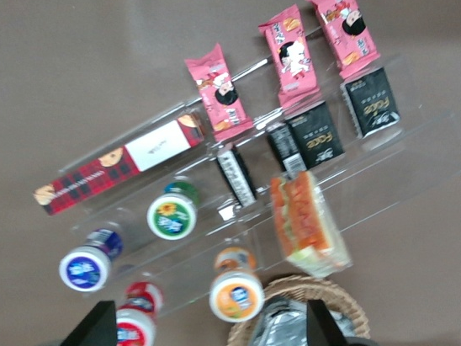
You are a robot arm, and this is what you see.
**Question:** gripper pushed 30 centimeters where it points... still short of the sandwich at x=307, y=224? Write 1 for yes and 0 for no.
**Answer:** 0

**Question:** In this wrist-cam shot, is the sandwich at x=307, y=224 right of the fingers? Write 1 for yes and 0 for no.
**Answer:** 1

